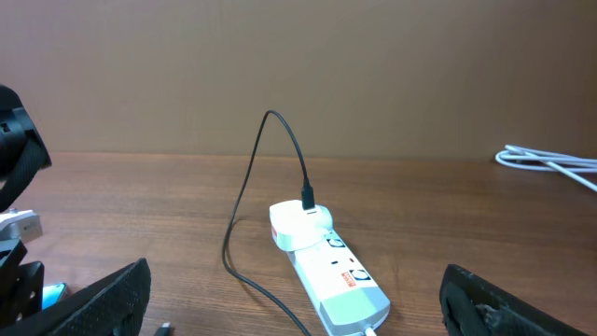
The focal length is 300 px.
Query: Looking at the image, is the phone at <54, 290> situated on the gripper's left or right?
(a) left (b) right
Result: a
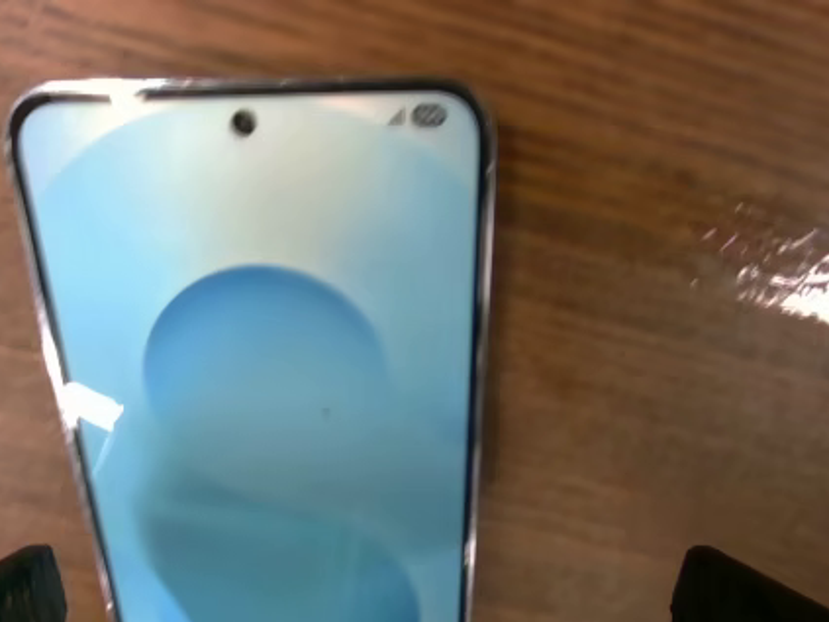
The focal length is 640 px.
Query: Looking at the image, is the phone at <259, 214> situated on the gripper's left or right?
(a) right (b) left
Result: b
